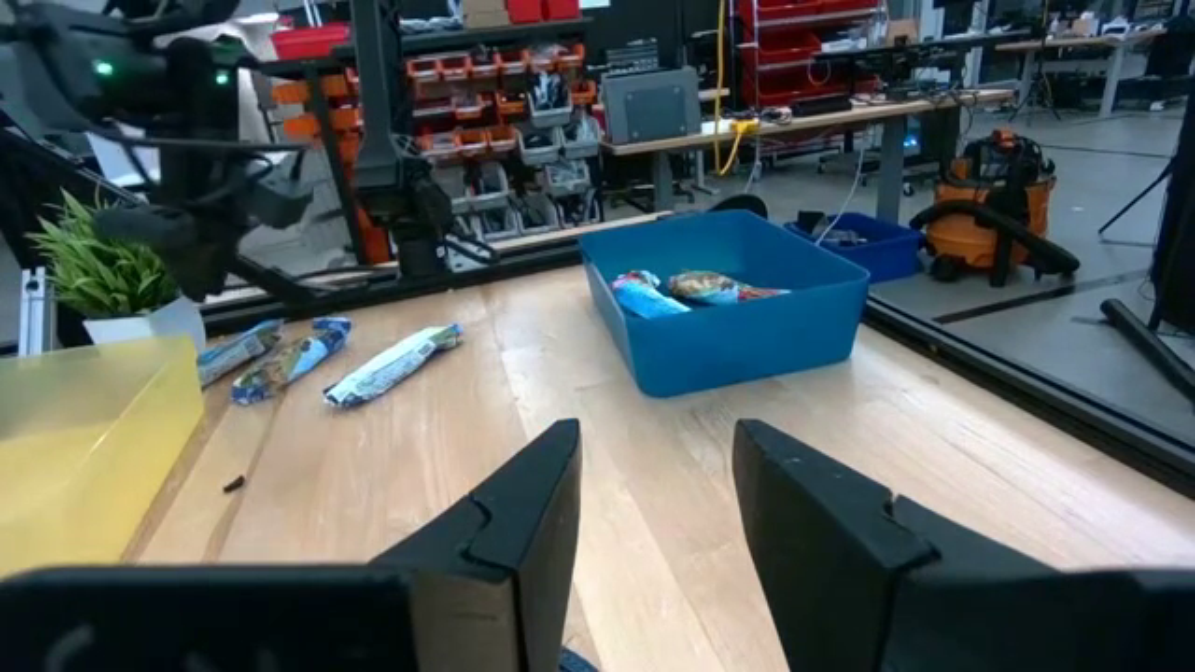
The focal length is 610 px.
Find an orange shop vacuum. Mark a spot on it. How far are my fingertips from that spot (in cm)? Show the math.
Where the fingertips would meet: pixel (657, 442), depth: about 10.9 cm
Orange shop vacuum: pixel (984, 221), depth: about 234.3 cm
Forward = object depth - fingertip depth = 234.3 - 10.9 = 223.4 cm
Right of the fingertips: about 149.2 cm
Down from the fingertips: about -47.5 cm
Straight-line distance = sqrt(forward^2 + right^2 + down^2) = sqrt(223.4^2 + 149.2^2 + (-47.5)^2) = 272.8 cm
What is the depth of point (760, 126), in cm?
230.2
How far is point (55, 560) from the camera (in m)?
0.30
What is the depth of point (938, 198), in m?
2.53
